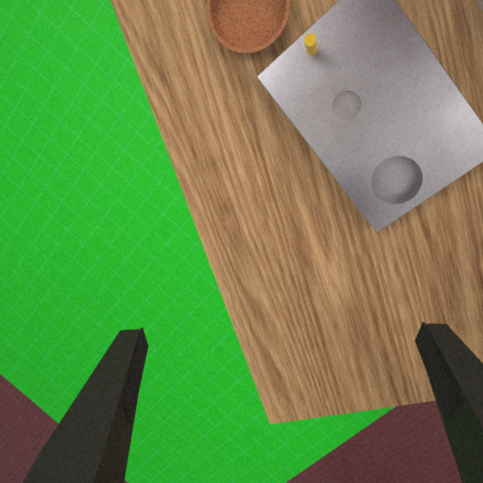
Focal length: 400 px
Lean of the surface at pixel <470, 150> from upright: 90°
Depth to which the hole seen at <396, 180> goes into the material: 13 mm
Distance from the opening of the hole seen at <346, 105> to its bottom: 3 mm
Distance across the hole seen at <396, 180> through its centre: 31 mm
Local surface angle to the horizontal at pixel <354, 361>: 0°
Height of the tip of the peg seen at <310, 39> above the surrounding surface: 33 mm
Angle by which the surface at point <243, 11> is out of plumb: 90°
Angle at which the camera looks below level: 70°
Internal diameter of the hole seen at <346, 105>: 17 mm
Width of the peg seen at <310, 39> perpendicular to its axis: 6 mm
